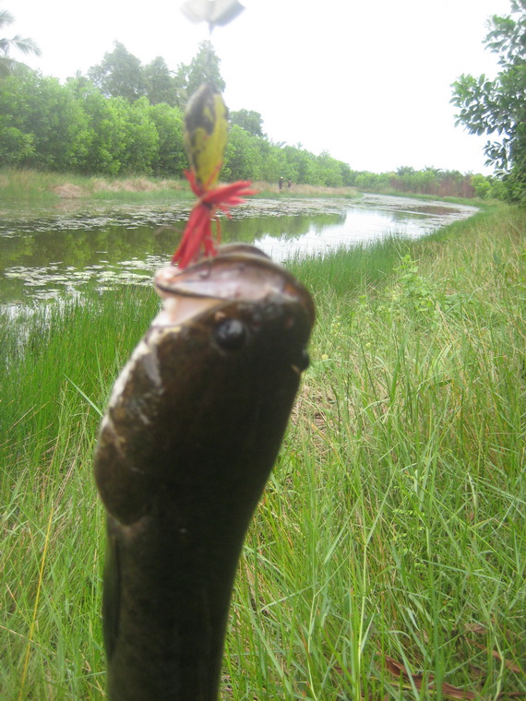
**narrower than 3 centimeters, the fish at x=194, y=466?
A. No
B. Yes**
A. No

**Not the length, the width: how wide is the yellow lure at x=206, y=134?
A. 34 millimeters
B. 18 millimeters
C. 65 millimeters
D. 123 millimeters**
B. 18 millimeters

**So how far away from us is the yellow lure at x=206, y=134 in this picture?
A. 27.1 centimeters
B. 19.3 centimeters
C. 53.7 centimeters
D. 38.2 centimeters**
A. 27.1 centimeters

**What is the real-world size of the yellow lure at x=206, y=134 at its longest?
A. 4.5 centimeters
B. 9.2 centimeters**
A. 4.5 centimeters

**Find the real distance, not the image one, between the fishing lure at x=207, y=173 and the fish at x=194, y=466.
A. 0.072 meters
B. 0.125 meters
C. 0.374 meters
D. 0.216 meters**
B. 0.125 meters

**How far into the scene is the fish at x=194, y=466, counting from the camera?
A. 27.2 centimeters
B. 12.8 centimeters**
A. 27.2 centimeters

